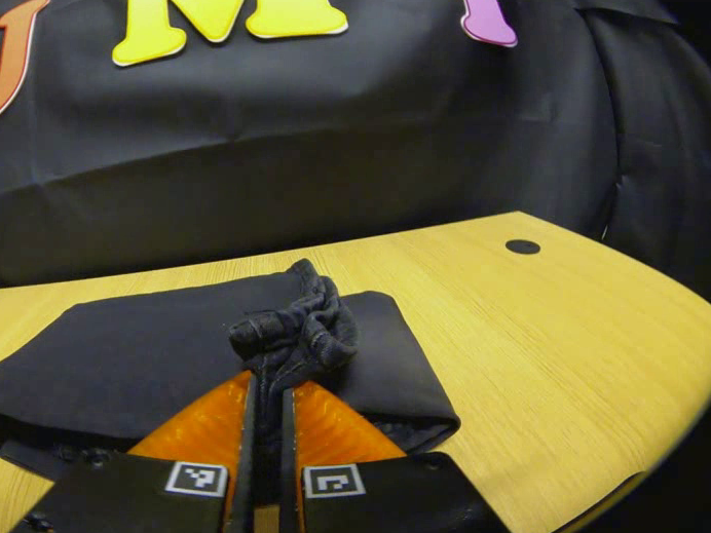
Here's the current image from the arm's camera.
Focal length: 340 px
Q: Report the depth value at the spot at pixel (50, 80). Round it.
A: 23 cm.
Q: Distance from camera: which is greater, the spot at pixel (536, 134) or the spot at pixel (397, 52)?
A: The spot at pixel (536, 134).
Q: which one is more distant the spot at pixel (348, 3) or the spot at pixel (498, 99)
A: The spot at pixel (498, 99).
Q: Need to know the nearer one: the spot at pixel (128, 91) or the spot at pixel (58, 271).
A: The spot at pixel (128, 91).
Q: Between the spot at pixel (397, 52) and the spot at pixel (58, 271), how far is it? Round it.
A: 64 cm.
Q: Measure the straight-line distance from the spot at pixel (536, 134) to the spot at pixel (50, 80). Round it.
A: 83 cm.
